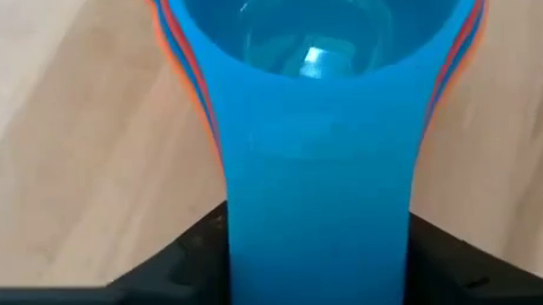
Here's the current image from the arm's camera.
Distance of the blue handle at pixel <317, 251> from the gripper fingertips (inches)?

1.4

